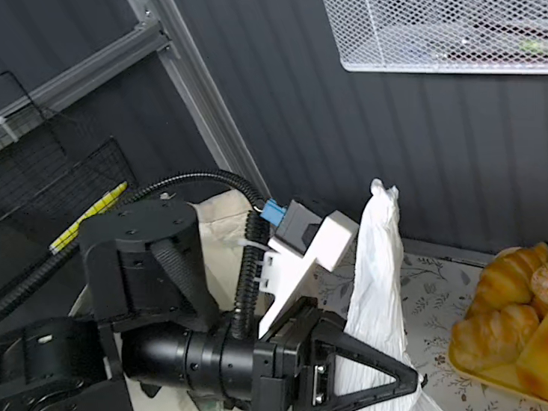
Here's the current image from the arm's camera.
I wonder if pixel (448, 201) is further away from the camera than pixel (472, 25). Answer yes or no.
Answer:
yes
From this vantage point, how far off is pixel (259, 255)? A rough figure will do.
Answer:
~0.35 m
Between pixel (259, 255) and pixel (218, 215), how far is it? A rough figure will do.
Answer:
~0.33 m
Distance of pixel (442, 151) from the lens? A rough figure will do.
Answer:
~0.69 m
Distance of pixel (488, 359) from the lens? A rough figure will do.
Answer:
~0.57 m
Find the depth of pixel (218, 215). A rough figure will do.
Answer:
~0.68 m
